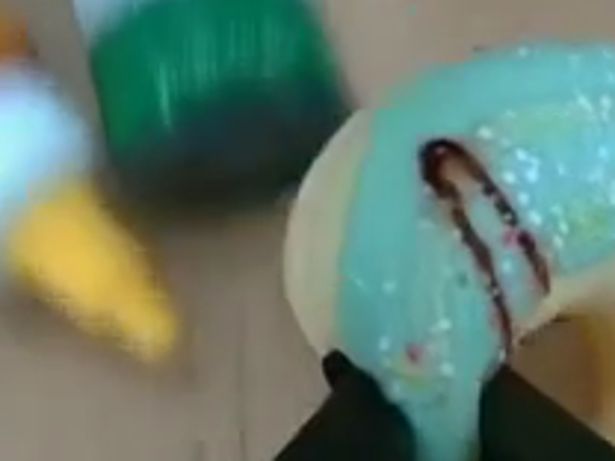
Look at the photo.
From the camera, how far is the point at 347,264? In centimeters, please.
10.1cm.
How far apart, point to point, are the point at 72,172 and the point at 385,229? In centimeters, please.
4.9cm.
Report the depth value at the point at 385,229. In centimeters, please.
10.0cm.
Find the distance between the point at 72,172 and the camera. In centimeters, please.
12.8cm.
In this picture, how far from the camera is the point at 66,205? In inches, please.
5.0in.
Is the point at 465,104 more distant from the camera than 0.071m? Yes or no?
Yes.
